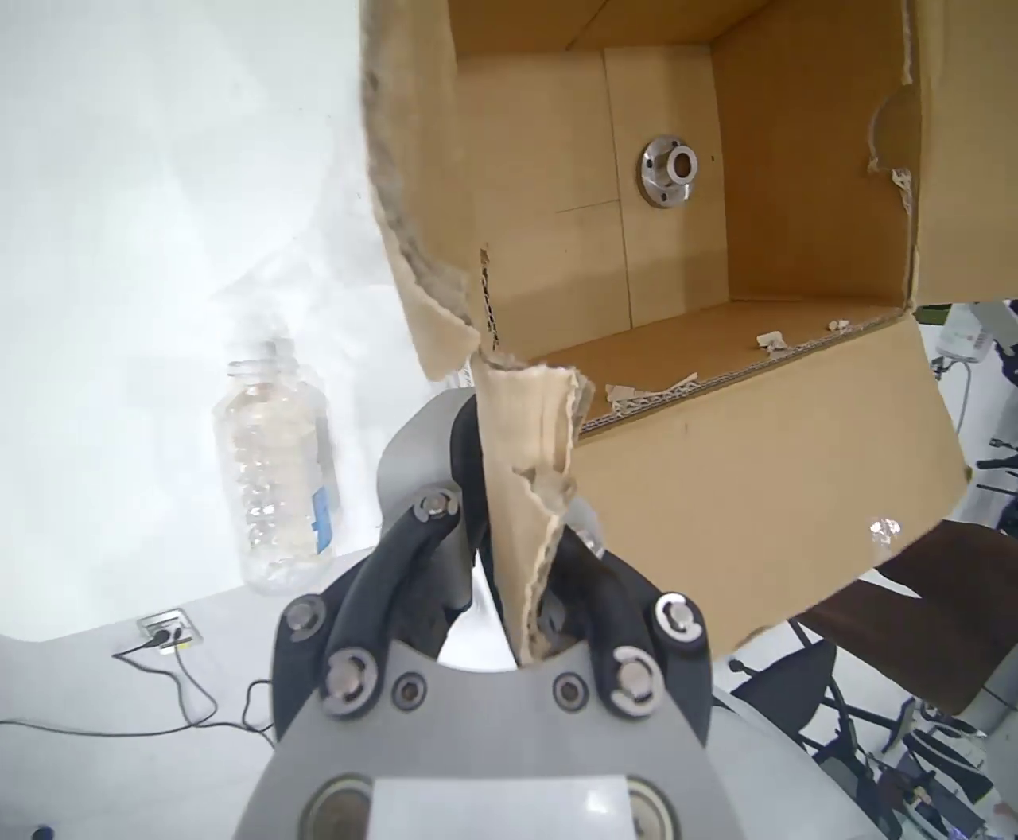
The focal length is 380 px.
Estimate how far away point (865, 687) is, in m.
1.607
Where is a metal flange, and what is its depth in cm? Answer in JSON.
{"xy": [670, 172], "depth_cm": 30.5}
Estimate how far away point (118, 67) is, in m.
0.206
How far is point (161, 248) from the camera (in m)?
0.244
